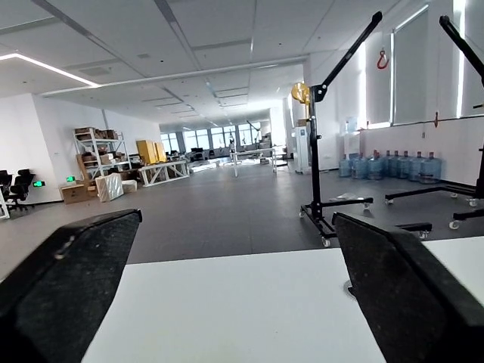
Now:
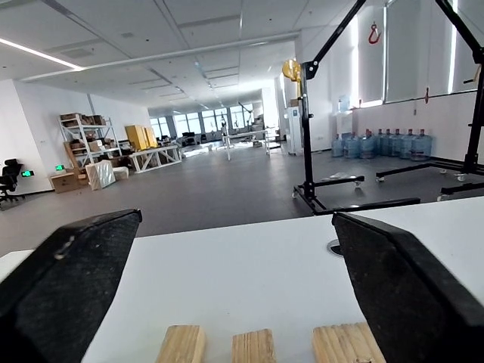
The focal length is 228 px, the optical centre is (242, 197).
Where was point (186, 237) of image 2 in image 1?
[192, 267]
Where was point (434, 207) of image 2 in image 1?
[454, 246]
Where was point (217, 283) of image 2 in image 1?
[224, 326]
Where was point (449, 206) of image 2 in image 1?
[469, 245]
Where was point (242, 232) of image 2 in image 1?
[250, 264]
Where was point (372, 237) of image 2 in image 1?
on the gripper
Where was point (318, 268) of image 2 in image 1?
[334, 315]
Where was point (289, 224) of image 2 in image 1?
[300, 258]
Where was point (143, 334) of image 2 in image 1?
out of view
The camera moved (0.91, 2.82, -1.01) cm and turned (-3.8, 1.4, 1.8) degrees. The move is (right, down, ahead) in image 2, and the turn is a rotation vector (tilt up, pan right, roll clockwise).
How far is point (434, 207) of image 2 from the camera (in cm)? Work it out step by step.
Match in image 1: (454, 246)
Lens distortion: small
Corrected for the turn = (454, 246) rotated by (3.8, -1.4, -1.8) degrees = (443, 223)
Disparity in y = 223 − 207 = 16 px
Pixels from centre = 223 − 197 = 26 px
Depth = (focal length × move down − pixels from centre × move ahead) / disparity = (228 × 2.82 − 26 × (-1.01)) / 16 = (642.96 − (-26.26)) / 16 = 669.22 / 16 = 41.8 cm
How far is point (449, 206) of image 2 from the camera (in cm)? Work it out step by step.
Match in image 1: (469, 245)
Lens distortion: small
Corrected for the turn = (469, 245) rotated by (3.8, -1.4, -1.8) degrees = (457, 222)
Disparity in y = 222 − 206 = 16 px
Pixels from centre = 222 − 197 = 25 px
Depth = (focal length × move down − pixels from centre × move ahead) / disparity = (228 × 2.82 − 25 × (-1.01)) / 16 = (642.96 − (-25.25)) / 16 = 668.21 / 16 = 41.8 cm
